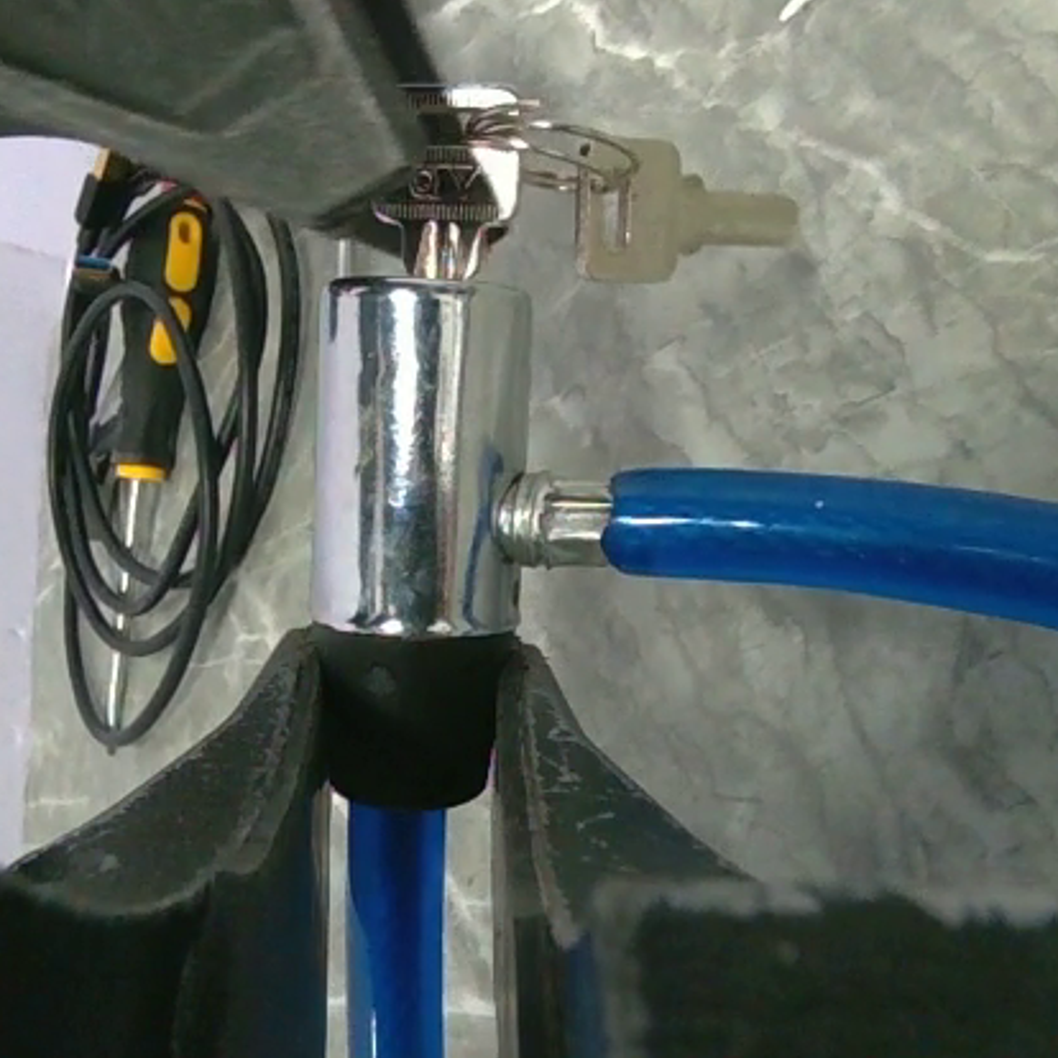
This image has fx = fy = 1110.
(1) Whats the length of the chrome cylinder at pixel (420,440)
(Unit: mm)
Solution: 39 mm
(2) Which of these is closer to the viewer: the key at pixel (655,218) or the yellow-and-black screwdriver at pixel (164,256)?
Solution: the key
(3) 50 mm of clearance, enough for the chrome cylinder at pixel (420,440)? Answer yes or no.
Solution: yes
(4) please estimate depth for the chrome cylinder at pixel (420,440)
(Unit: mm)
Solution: 119 mm
